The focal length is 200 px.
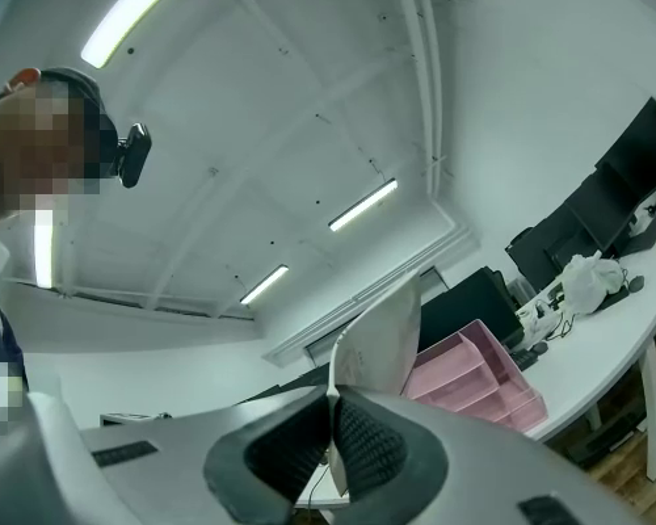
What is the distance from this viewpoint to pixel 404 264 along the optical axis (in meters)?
3.289

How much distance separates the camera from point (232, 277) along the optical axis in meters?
3.525

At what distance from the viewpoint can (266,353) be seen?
3.915 meters

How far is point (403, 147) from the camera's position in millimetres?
2819

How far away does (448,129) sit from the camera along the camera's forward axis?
2.236 meters

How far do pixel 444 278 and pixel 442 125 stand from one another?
2.543 m

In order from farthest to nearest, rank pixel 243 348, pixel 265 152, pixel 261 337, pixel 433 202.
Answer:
pixel 261 337 → pixel 243 348 → pixel 433 202 → pixel 265 152

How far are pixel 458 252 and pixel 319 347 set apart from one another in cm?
346.7

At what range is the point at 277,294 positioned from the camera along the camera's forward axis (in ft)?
14.446

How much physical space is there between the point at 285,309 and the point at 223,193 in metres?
2.797

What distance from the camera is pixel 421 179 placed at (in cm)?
341.6

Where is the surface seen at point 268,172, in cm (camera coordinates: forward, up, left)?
(231.9, 110.8, 73.2)

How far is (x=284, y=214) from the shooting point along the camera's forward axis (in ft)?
9.797

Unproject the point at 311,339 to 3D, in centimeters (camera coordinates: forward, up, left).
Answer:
(404.0, -163.6, 36.1)

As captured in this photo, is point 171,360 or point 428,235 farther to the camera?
point 428,235

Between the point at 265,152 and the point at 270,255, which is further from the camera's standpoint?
the point at 270,255

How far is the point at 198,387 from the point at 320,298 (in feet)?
8.966
